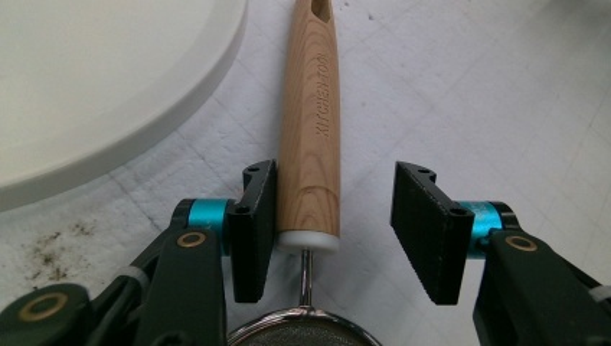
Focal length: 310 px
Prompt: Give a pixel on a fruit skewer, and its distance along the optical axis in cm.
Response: Not in the image

Prompt: Give a pixel on a handle, and its distance along the optical axis in cm.
Response: x=310, y=130, 11 cm

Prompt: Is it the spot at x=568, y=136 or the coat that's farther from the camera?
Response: Not in view

